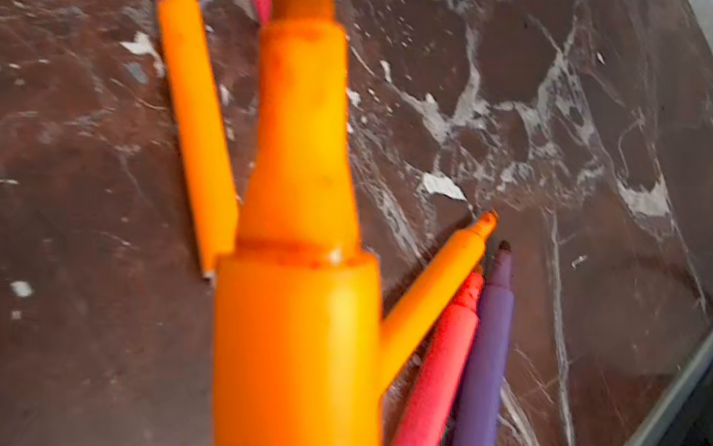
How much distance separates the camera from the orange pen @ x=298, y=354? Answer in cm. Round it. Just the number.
5
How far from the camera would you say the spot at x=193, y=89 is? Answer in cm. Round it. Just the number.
21
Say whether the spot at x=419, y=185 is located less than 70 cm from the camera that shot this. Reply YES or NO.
YES
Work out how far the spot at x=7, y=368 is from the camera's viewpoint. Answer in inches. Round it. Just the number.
7
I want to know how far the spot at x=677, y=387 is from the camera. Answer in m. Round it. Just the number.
0.39
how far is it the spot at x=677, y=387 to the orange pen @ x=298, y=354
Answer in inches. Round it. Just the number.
16
